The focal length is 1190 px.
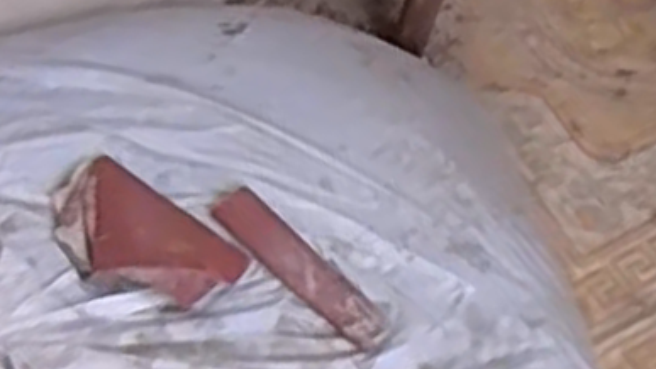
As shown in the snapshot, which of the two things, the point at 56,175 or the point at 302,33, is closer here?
the point at 56,175

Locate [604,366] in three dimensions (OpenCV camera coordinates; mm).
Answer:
(157, 103, 672)

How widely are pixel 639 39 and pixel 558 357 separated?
0.999ft

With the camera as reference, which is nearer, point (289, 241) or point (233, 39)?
point (289, 241)

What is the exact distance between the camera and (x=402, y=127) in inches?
24.16

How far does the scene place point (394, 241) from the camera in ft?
1.898

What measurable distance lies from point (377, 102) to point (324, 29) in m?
0.071

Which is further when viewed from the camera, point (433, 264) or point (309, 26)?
point (309, 26)

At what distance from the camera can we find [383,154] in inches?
23.73

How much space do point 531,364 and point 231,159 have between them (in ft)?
0.589

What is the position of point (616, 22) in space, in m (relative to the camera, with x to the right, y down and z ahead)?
(0.191, -0.107, 0.788)

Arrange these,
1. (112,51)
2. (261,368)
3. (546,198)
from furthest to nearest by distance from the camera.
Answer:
(546,198)
(112,51)
(261,368)

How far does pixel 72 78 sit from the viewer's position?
62.3 cm

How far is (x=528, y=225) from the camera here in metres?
0.603

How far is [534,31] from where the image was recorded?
783 millimetres

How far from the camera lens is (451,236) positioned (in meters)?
0.582

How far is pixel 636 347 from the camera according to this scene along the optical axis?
0.678 m

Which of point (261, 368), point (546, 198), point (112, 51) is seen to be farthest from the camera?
point (546, 198)

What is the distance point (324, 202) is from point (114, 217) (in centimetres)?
10.2

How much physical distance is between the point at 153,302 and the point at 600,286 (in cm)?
27.8

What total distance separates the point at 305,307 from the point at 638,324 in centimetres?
22.7

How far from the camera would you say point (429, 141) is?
612 mm

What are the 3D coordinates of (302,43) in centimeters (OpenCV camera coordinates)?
(-1.4, -7.8, 65.7)
